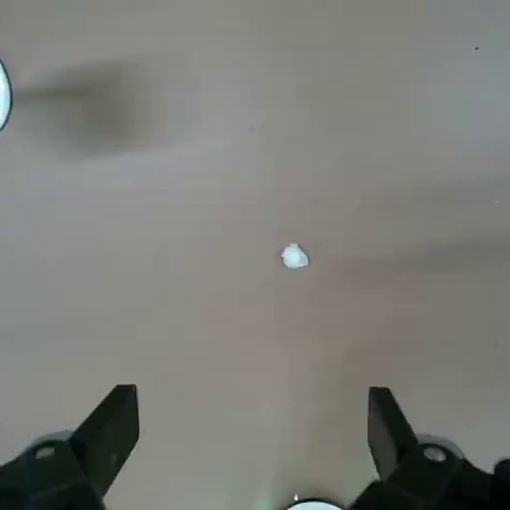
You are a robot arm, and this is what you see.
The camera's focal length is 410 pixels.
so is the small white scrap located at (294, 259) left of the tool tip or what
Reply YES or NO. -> NO
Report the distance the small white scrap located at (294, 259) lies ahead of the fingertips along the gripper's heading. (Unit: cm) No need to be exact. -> About 42 centimetres
